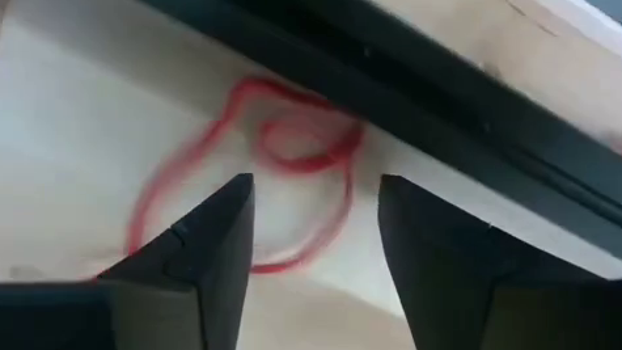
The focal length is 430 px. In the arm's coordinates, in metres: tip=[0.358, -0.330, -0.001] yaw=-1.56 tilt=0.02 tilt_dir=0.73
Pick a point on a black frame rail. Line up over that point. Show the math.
Black frame rail: at (417, 87)
Where the gripper would land: (323, 193)
Offset right in the picture: about 0.015 m
Offset up in the picture: about 0.033 m
Picture right, in the arm's axes = (cos(yaw), sin(yaw)) = (cos(-1.56), sin(-1.56)) = (0.011, -1.000)
Picture up, in the arm's axes = (-sin(yaw), cos(yaw)) = (1.000, 0.011)
Move = offset right * picture right + offset up * picture up = 0.015 * (0.011, -1.000) + 0.033 * (1.000, 0.011) = (0.033, -0.015) m
Target = tip + move = (0.358, -0.330) + (0.033, -0.015) = (0.391, -0.345) m
Distance to move = sqrt(0.033^2 + (-0.015)^2) = 0.036 m
Lined up before moving (within 0.02 m)? 0.036 >= 0.02, so no
